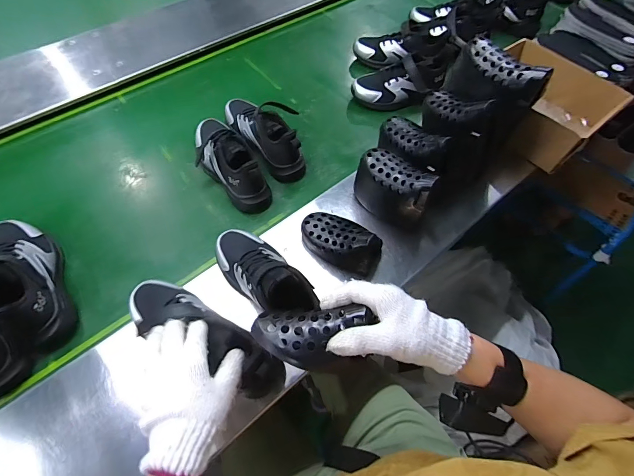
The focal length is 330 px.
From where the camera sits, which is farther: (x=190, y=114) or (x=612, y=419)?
(x=190, y=114)

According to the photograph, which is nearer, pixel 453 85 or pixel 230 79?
pixel 453 85

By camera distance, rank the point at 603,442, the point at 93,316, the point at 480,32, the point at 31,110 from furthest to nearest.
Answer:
1. the point at 480,32
2. the point at 31,110
3. the point at 93,316
4. the point at 603,442

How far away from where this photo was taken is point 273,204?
68.0 cm

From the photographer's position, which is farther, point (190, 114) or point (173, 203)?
point (190, 114)

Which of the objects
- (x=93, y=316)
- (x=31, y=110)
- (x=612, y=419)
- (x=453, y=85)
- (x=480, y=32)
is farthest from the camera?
(x=480, y=32)

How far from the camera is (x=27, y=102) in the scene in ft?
2.520

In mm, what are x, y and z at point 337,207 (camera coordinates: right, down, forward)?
(40, -59, 649)

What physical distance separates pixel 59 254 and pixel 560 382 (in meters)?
0.760

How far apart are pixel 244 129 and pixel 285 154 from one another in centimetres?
11.3

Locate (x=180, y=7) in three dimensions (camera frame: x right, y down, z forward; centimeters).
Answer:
(-42.8, -72.0, 103.6)

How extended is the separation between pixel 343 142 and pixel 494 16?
1.822 feet

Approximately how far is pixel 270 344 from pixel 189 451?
119mm

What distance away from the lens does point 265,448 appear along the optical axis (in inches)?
24.81

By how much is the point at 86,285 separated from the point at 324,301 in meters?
0.449

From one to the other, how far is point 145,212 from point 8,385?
0.339 meters

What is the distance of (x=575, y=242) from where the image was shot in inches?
42.94

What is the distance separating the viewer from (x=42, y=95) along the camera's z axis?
0.784 meters

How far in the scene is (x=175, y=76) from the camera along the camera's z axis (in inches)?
34.10

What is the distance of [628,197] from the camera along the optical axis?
105.4 centimetres

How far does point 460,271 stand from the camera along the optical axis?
105.3cm

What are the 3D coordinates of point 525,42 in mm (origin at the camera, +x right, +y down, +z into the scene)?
(495, -463, 786)

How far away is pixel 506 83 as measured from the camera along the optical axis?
55.9 cm
